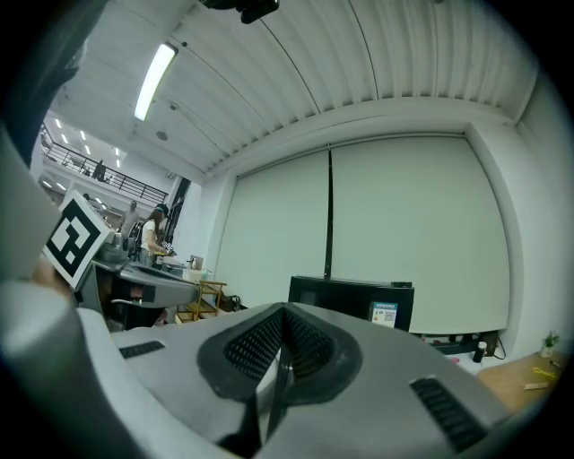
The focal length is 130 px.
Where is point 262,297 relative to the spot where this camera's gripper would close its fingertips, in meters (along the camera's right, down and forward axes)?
(-0.272, 0.676, 1.345)

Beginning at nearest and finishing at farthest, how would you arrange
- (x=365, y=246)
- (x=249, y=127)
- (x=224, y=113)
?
(x=365, y=246), (x=224, y=113), (x=249, y=127)

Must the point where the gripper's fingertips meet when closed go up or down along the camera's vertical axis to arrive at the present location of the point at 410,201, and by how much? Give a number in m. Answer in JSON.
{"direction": "up", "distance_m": 0.335}

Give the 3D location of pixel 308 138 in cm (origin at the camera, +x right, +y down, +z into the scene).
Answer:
(27.4, -117.2, 145.8)

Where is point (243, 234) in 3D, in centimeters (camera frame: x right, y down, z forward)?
(-60.9, 1.4, 185.4)

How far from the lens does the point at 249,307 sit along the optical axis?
1507 mm

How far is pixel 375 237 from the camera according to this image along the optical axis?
103.5 centimetres

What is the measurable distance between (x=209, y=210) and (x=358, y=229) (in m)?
2.318

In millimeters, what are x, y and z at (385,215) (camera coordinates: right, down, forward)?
(860, -156, 1027)

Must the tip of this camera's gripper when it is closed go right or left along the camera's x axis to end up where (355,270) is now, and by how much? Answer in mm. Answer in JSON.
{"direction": "right", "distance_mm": 594}

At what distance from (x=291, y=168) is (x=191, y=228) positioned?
2.306 metres

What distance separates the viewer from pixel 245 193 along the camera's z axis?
6.810ft

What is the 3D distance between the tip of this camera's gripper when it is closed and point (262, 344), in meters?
0.041

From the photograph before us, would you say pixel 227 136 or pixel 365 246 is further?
pixel 227 136

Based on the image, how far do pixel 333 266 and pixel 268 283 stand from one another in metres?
0.729

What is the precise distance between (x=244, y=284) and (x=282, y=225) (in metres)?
0.904

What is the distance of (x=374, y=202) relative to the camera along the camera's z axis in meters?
1.102

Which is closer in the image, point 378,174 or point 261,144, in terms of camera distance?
point 378,174

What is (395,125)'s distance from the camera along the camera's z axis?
101.0 cm

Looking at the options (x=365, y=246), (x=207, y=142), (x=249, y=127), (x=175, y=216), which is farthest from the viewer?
(x=175, y=216)

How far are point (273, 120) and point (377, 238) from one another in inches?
74.62

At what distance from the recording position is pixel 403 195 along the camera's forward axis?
0.968 m

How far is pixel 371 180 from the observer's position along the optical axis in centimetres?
115.5

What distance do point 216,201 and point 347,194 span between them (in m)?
2.023

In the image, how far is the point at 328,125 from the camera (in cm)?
132.6

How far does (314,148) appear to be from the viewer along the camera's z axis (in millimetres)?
1571

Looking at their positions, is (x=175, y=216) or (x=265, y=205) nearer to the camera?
(x=265, y=205)
